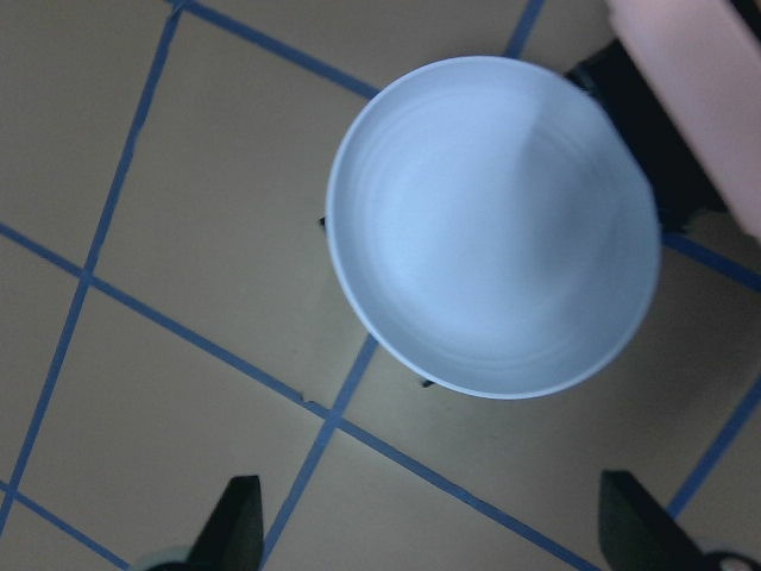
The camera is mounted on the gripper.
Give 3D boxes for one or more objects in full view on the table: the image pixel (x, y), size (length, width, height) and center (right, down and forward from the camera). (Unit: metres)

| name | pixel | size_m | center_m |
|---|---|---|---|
| white plate | [490, 226] | [0.208, 0.185, 0.040] | [0.068, -0.036, 0.351] |

